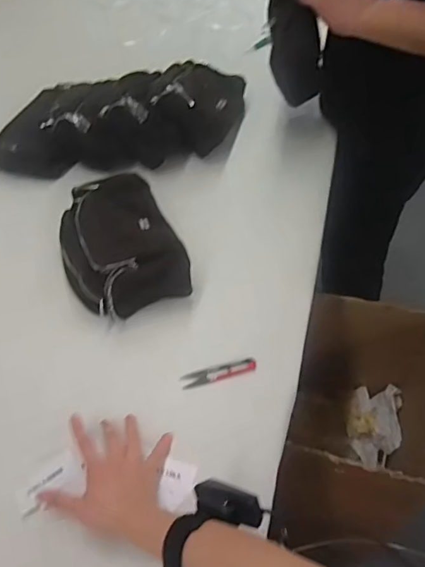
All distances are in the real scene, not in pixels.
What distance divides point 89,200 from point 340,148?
2.133 feet

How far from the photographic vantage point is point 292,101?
1205 millimetres

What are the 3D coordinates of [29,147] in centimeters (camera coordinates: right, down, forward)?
(-38.3, -27.4, 102.5)

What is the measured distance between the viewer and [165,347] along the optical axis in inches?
29.02

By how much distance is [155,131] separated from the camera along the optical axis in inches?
40.09

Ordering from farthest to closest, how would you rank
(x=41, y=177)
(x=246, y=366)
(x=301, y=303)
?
1. (x=41, y=177)
2. (x=301, y=303)
3. (x=246, y=366)

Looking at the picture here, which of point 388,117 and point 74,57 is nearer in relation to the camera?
point 388,117

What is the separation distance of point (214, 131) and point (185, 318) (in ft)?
1.630

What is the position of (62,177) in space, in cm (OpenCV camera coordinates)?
(-32.0, -21.5, 103.9)

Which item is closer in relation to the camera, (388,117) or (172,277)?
(172,277)

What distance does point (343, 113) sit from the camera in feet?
3.921

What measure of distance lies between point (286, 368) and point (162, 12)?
1.397 metres

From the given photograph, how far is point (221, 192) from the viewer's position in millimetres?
961

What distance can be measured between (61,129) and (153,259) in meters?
0.442

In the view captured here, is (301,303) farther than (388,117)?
No

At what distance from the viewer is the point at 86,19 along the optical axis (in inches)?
63.62

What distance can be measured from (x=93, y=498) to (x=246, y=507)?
181mm

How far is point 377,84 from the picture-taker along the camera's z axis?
45.18 inches

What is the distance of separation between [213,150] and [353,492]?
75.5 cm

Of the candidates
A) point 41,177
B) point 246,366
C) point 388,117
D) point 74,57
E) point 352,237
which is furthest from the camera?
point 74,57

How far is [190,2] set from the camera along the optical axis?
5.622 feet

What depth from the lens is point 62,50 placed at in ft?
4.917

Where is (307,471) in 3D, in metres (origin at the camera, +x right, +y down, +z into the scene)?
(0.178, 0.362, 0.908)
